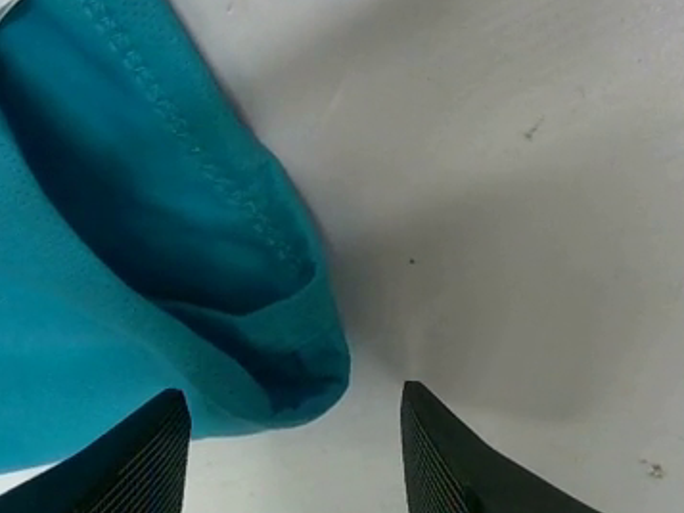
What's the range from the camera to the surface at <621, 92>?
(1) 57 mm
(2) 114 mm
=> 2
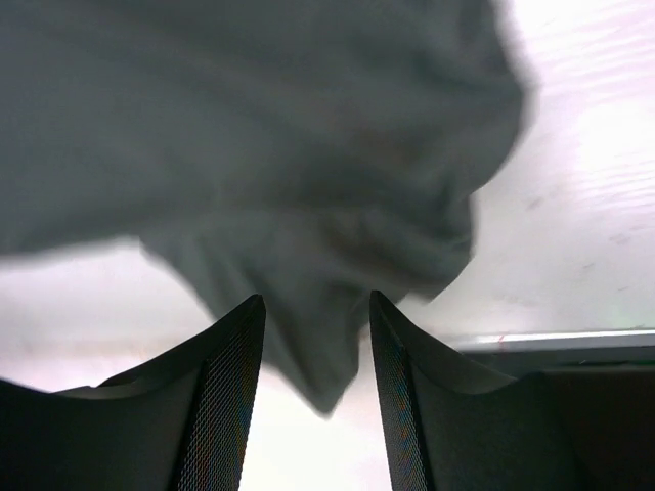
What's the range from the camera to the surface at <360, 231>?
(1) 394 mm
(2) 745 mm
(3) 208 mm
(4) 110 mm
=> 3
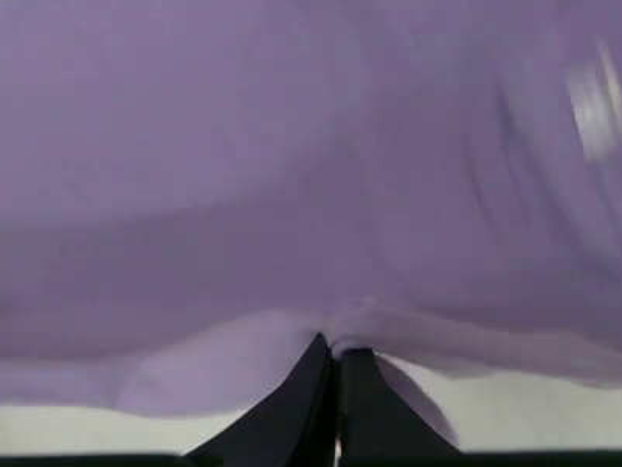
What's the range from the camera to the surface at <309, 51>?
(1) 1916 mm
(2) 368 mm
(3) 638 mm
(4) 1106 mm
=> 2
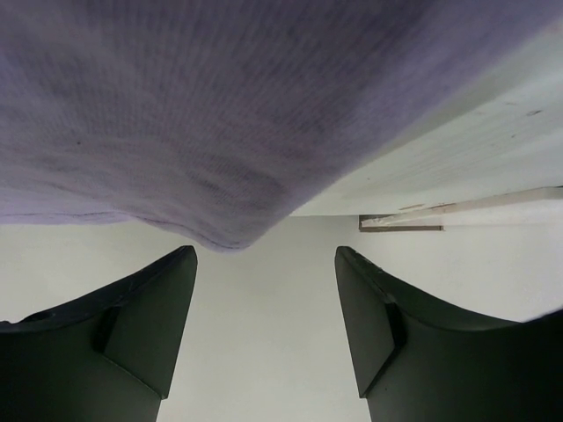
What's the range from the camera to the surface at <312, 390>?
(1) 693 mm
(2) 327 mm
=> 2
